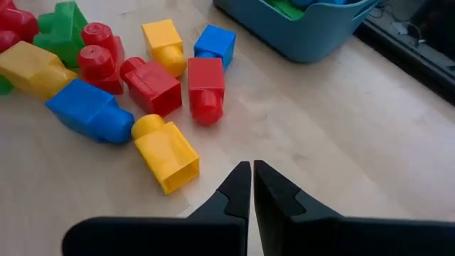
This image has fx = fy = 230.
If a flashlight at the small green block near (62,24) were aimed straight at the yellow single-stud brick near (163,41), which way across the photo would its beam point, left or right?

right

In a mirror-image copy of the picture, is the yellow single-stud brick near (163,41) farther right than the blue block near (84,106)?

no

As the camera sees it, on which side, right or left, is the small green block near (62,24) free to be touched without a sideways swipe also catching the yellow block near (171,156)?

left

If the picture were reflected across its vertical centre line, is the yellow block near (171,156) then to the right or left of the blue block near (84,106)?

left

